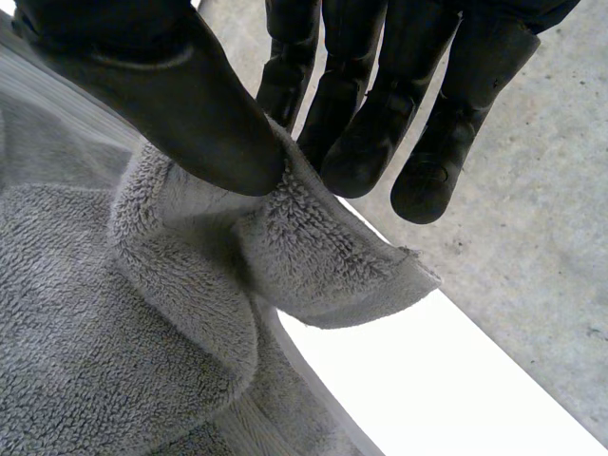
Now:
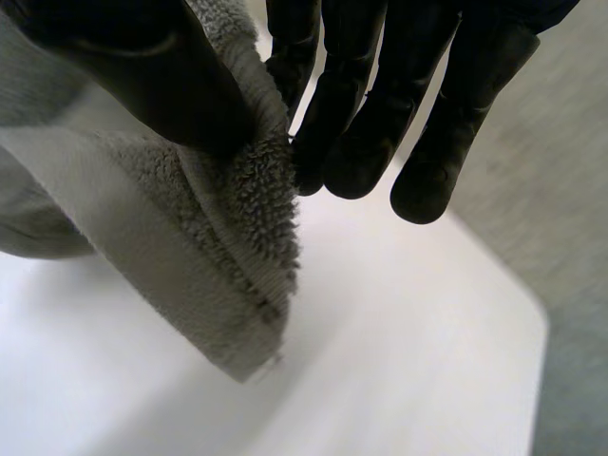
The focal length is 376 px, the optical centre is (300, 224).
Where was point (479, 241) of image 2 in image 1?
[581, 424]
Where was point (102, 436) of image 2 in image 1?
out of view
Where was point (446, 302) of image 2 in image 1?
out of view
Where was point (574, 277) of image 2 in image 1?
out of view
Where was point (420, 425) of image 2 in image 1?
out of view
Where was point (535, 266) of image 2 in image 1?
out of view
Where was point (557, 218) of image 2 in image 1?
out of view
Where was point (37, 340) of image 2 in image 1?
out of view
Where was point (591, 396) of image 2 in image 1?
out of view
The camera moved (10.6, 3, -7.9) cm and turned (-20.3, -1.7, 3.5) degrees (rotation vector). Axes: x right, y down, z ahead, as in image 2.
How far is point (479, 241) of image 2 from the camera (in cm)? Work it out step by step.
In image 1: (581, 424)
Lens distortion: small
Corrected for the turn = (581, 424) rotated by (20.3, 1.7, -3.5) degrees = (575, 262)
Parallax in x = 575 - 479 = 96 px
Pixels from centre = 575 - 300 = 275 px
Depth = (focal length × move right - pixels from centre × move ahead) / parallax = (376 × 10.6 - 275 × (-7.9)) / 96 = (3985.6 - (-2172.5)) / 96 = 6158.1 / 96 = 64.1 cm
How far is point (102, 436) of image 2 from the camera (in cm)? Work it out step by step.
In image 1: out of view, so can't triangulate
Estimated depth ≈ 23.1 cm
